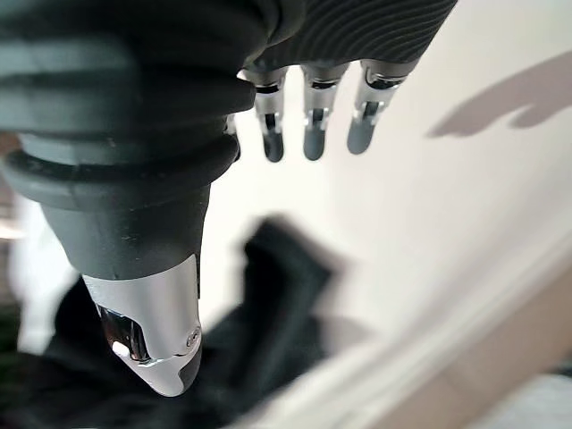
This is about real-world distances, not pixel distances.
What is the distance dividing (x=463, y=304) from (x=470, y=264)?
4.6 centimetres

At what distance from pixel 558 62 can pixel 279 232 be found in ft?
0.822

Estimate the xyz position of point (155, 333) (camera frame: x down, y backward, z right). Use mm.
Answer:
(30, -79, -33)

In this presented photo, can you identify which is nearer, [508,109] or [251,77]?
[251,77]

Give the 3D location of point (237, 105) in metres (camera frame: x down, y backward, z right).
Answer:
(-0.026, -0.060, -0.008)

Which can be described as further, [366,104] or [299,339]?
[299,339]

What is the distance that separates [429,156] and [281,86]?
0.534 ft

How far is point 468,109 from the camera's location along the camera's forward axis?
0.736ft

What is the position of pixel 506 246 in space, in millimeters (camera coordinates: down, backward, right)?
(15, -240, 197)

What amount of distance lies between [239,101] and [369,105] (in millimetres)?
99

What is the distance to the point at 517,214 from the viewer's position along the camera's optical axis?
0.228 meters

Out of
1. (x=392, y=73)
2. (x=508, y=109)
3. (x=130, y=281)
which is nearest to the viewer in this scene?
(x=130, y=281)

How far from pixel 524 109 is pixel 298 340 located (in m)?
0.255

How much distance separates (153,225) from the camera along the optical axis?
0.205 ft

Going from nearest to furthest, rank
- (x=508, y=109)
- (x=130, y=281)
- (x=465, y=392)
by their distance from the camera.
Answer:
(x=130, y=281) < (x=508, y=109) < (x=465, y=392)

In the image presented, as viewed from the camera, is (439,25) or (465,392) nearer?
(439,25)

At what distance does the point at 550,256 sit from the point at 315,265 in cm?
21.6

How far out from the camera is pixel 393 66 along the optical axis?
98 mm

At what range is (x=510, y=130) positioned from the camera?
0.214 m

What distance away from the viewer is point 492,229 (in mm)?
233

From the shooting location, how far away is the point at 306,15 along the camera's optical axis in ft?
0.234

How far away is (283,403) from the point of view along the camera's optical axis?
287mm

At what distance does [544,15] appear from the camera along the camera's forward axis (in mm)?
202
